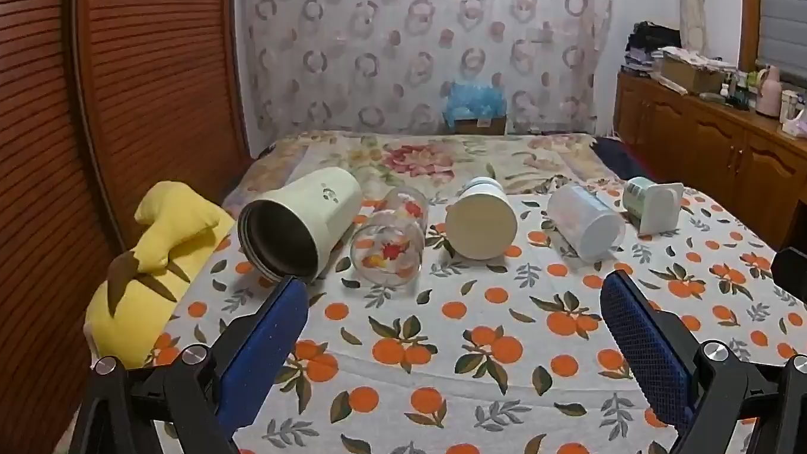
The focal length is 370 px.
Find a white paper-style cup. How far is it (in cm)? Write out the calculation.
Pixel: (481, 218)
Opposite edges: (457, 253), (506, 194)
Apparent span = √((506 − 457)² + (253 − 194)²) = 77 px
Actual span ≈ 7.7 cm
Depth = focal length × actual span ÷ apparent span = 370 × 7.7 ÷ 77 = 37.0 cm
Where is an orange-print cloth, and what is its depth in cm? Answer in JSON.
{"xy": [456, 364], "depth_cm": 24.2}
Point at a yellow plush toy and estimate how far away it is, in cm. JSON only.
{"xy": [160, 245], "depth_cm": 41.8}
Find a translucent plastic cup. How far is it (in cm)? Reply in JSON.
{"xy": [587, 224], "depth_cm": 33.7}
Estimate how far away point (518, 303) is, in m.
0.304
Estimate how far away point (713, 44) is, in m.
1.738
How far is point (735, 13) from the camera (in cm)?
148.9
